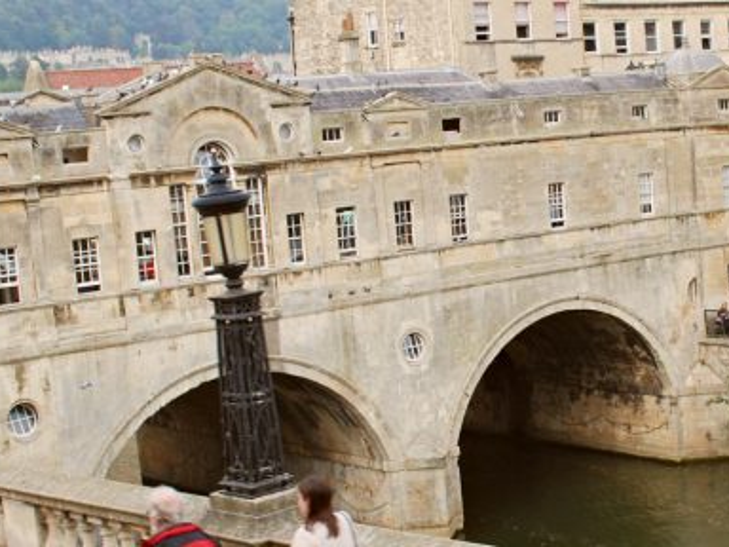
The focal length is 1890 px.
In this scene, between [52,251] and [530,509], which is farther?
[530,509]

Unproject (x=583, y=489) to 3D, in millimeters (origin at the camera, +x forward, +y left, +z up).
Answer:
(40025, -4665, -4596)

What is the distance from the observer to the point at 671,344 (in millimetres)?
41250

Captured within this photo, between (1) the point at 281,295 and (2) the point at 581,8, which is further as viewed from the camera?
(2) the point at 581,8

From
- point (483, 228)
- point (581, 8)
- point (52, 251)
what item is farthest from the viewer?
point (581, 8)

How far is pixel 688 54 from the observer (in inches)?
1687

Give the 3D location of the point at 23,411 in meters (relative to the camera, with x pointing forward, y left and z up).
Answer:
(30.41, 5.35, -2.17)

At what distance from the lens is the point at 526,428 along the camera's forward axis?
45613 millimetres

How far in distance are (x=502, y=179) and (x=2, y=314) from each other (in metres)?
11.8

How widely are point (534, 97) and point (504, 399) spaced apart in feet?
33.5

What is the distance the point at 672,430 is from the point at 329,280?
1073cm

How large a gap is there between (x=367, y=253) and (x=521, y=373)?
11.0 metres

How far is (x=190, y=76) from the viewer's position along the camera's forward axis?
107 feet

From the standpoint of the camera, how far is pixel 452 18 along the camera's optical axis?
4965 cm

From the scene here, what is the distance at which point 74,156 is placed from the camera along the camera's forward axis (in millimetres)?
31373

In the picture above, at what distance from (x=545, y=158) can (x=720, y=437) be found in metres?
7.83

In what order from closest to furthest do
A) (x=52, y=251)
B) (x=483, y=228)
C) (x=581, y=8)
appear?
(x=52, y=251), (x=483, y=228), (x=581, y=8)

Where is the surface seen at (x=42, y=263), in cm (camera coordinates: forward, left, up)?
(3077, 512, 17)

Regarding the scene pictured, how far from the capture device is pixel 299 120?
1349 inches

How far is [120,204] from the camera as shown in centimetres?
3188

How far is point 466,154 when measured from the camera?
3728 centimetres

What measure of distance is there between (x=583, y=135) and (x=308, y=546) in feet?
96.9

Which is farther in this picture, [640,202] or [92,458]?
[640,202]
